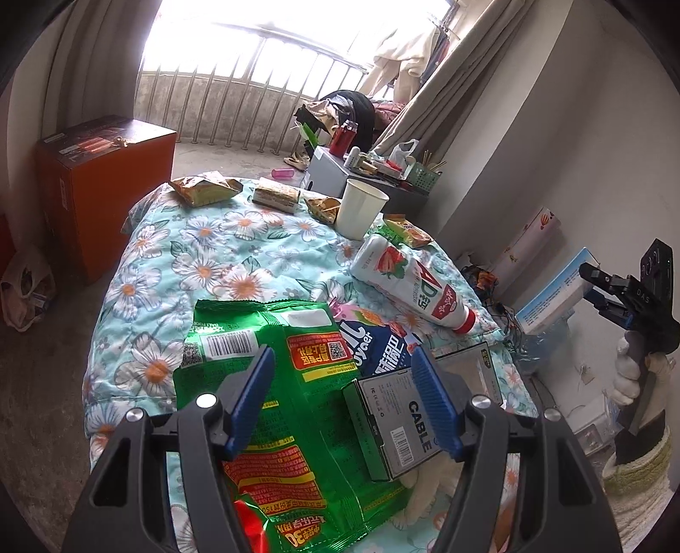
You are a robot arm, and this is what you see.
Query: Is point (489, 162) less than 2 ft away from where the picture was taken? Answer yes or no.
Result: No
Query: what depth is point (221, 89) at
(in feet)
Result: Looks like 4.7 ft.
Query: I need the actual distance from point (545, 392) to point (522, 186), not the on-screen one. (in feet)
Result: It's about 4.6 ft.
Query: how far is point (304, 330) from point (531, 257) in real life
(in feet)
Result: 5.5 ft or so.
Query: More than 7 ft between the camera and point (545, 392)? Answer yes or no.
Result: No
